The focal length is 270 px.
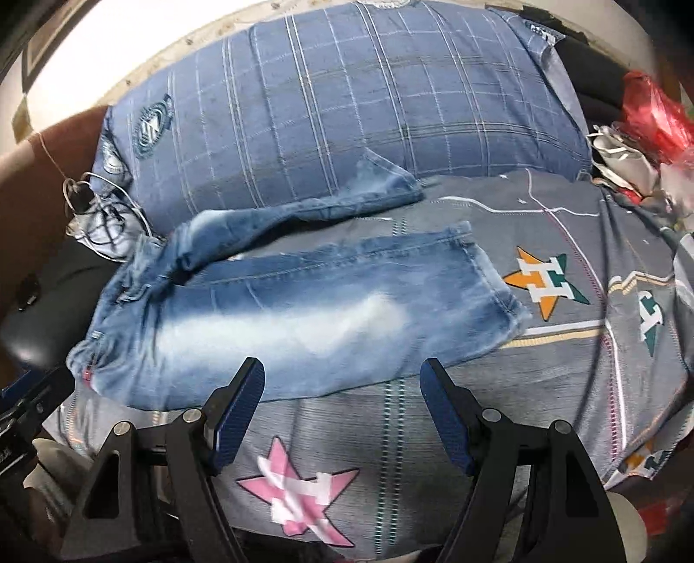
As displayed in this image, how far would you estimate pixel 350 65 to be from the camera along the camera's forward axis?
36.7cm

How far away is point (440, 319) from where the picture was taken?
0.713ft

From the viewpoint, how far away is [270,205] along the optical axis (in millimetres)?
504

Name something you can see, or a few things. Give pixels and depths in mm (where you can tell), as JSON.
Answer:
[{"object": "red bag", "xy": [651, 108]}, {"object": "jeans", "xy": [282, 320], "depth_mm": 251}]

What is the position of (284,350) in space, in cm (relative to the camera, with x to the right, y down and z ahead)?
(-4.9, 5.2, 22.7)

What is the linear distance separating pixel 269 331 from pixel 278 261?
0.10m

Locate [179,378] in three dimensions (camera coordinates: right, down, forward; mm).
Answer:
(-159, 86, 221)

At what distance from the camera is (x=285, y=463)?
16.3 cm

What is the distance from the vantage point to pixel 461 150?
411 mm

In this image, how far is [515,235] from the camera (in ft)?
0.89

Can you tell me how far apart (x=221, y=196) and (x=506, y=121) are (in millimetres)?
598

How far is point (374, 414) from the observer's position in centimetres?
17.8

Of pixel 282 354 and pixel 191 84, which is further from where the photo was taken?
pixel 191 84

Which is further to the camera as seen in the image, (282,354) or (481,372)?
(282,354)

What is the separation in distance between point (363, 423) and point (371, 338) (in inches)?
2.80

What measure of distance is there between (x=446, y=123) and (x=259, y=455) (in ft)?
1.80

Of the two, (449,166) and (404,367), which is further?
(449,166)

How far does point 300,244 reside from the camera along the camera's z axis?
1.113 feet
